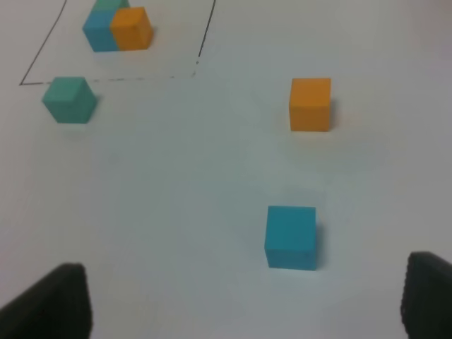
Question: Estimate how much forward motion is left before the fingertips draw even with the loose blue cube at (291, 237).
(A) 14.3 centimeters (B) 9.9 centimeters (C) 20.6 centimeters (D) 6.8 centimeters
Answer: (C) 20.6 centimeters

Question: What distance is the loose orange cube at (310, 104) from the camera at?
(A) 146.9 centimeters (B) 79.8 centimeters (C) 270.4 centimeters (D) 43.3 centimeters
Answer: (D) 43.3 centimeters

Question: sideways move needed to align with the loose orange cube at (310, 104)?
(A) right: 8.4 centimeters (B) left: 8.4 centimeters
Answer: (A) right: 8.4 centimeters

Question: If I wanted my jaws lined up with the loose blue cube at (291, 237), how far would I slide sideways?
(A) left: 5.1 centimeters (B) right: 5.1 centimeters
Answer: (B) right: 5.1 centimeters

